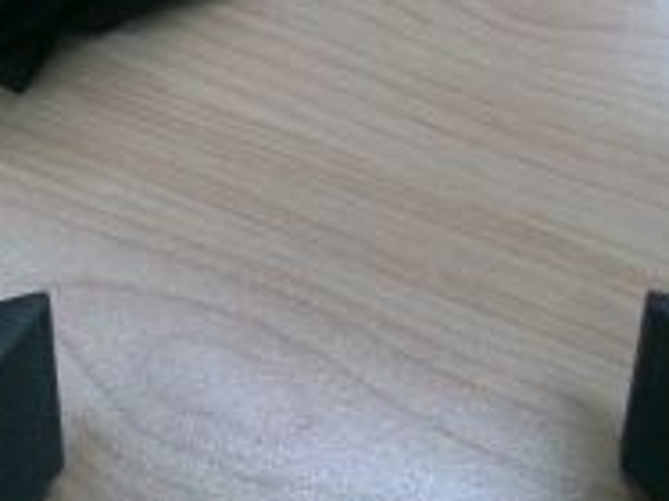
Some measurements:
**Question:** Any idea how far pixel <84, 223> is from pixel <94, 55>?
(a) 0.055 meters
(b) 0.039 meters
(c) 0.078 meters
**Answer:** (b)

**Question:** Any idea how far pixel <252, 241> is from pixel <141, 105>?
(a) 0.036 meters
(b) 0.019 meters
**Answer:** (a)

**Question:** Any idea how far pixel <363, 441> is from pixel <259, 406>?
**Answer:** 0.015 meters

**Question:** I want the one farther from the camera, pixel <84, 223> or pixel <94, 55>.
(a) pixel <94, 55>
(b) pixel <84, 223>
**Answer:** (a)

**Question:** What's the camera's distance to pixel <423, 356>?
(a) 0.113 meters
(b) 0.027 meters
(c) 0.055 meters
(d) 0.013 meters
**Answer:** (a)

**Question:** I want to know how far pixel <363, 441> is from the camera.
(a) 0.261 meters
(b) 0.067 meters
(c) 0.105 meters
(d) 0.166 meters
**Answer:** (c)

**Question:** does pixel <259, 406> sit further than 0.2 meters away from the lens
(a) No
(b) Yes
**Answer:** (a)

